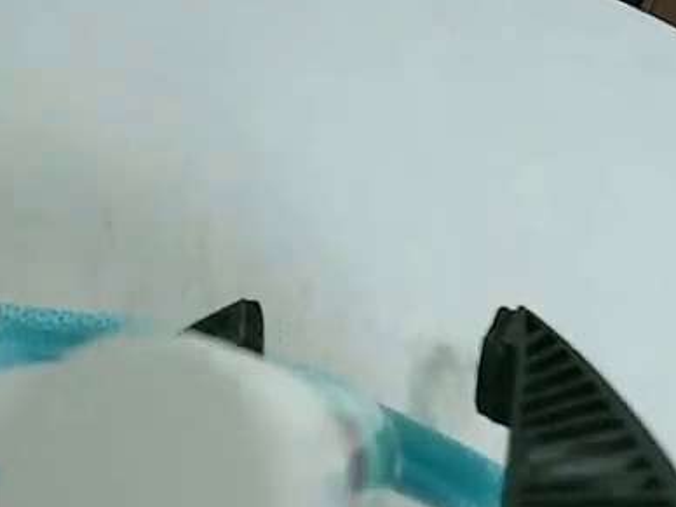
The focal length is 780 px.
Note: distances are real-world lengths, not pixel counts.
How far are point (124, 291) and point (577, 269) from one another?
0.260m

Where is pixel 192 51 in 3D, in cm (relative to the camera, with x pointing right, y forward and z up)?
(-10.2, 54.2, 14.2)

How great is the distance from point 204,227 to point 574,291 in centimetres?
21.7

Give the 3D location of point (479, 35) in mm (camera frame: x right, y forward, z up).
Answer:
(101, 556, 155)

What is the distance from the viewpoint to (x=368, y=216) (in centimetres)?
47.5

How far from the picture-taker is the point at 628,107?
525 millimetres

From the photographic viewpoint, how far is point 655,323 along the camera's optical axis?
44.4cm

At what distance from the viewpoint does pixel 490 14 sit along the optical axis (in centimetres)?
56.8

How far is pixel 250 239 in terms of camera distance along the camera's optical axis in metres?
0.464

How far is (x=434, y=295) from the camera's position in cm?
44.9

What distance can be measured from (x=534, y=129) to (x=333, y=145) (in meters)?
0.131

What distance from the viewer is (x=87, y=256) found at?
0.455m

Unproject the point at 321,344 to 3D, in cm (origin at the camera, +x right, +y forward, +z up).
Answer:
(-0.9, 43.1, -4.9)

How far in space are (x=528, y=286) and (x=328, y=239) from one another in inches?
4.64

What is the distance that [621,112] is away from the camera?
522 millimetres

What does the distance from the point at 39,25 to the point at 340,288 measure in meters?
0.301

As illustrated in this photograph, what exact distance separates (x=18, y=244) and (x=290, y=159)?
17.1 centimetres

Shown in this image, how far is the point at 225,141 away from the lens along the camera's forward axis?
50.2 cm
